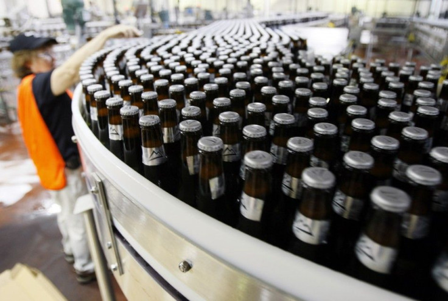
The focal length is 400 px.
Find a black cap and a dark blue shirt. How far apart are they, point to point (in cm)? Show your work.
Black cap: pixel (30, 42), depth ~ 216.5 cm
Dark blue shirt: pixel (55, 115), depth ~ 200.5 cm
Gap across the image ~ 46.3 cm
Depth gap = 216.5 - 200.5 = 16.0 cm
Straight-line distance = sqrt(gap across the image**2 + depth gap**2) = sqrt(46.3**2 + 16.0**2) = 49.0 cm
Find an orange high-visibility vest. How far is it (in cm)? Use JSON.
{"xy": [39, 138], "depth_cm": 200.2}
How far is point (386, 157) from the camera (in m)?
1.058
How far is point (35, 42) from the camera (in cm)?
215.9
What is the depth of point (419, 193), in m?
0.954
